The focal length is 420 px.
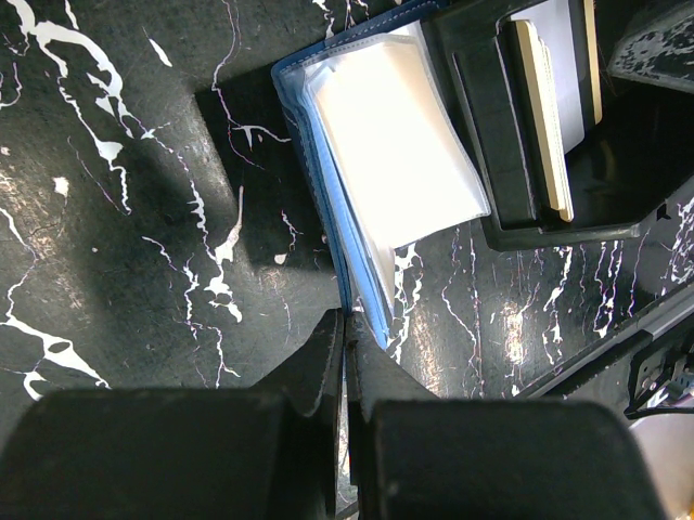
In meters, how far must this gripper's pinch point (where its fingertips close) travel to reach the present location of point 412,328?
0.118

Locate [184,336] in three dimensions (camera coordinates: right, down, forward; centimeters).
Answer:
(-7.5, 3.3, 19.2)

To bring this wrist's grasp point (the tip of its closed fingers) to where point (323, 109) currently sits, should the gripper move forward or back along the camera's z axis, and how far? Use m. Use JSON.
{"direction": "back", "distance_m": 0.023}

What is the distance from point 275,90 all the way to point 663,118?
210 mm

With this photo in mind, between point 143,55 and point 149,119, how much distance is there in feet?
0.071

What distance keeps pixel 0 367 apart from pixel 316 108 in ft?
0.513

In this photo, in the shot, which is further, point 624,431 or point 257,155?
point 257,155

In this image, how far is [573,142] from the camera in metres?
0.235

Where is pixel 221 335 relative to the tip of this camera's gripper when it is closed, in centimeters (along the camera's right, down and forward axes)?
(-5.8, 1.5, 5.1)

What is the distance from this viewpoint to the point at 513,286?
28.9 centimetres

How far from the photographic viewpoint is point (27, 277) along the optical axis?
155mm

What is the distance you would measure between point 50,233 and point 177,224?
44mm

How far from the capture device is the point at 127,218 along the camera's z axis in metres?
0.164

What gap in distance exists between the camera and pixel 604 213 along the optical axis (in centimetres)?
19.6

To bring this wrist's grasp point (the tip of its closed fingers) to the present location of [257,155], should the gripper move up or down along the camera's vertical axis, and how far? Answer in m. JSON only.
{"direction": "up", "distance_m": 0.065}

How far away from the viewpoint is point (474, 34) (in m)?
0.165

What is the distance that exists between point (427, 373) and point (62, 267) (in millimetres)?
146

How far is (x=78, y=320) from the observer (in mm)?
169

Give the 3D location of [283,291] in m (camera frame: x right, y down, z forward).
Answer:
(-0.032, 0.014, 0.208)

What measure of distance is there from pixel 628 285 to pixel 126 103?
391 mm

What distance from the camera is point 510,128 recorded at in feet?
0.586

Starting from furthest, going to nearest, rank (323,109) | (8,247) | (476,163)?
(476,163), (8,247), (323,109)

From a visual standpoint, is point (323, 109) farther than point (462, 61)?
No

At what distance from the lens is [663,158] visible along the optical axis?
0.687 ft

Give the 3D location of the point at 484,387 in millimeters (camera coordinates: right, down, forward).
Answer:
(102, 92, 316)

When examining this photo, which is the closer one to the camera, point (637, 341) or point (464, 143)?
point (464, 143)

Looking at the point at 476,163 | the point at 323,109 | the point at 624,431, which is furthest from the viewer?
the point at 476,163
